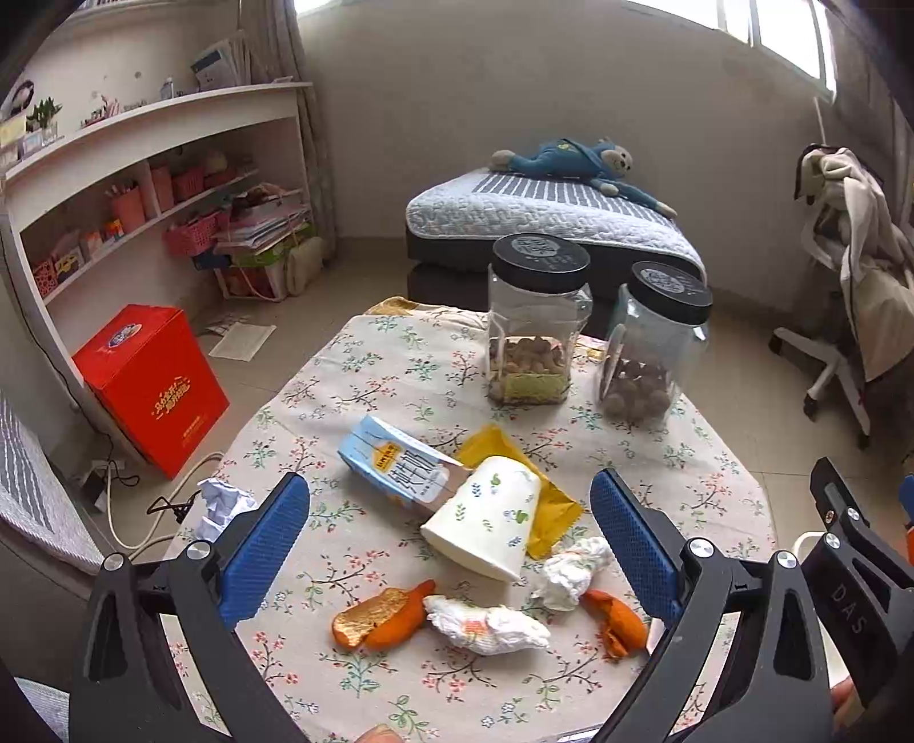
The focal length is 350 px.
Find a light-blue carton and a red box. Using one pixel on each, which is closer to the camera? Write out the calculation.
Light-blue carton: at (399, 466), depth ≈ 29.1 cm
Red box: at (152, 383), depth ≈ 51.4 cm
Compare the depths: 29.1 < 51.4
Closer to the camera: light-blue carton
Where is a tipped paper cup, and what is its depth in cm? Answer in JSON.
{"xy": [486, 525], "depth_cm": 22.6}
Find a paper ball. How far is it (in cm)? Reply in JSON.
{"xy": [220, 500], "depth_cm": 24.6}
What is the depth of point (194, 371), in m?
0.624
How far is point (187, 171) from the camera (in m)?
0.737
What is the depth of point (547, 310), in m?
0.297
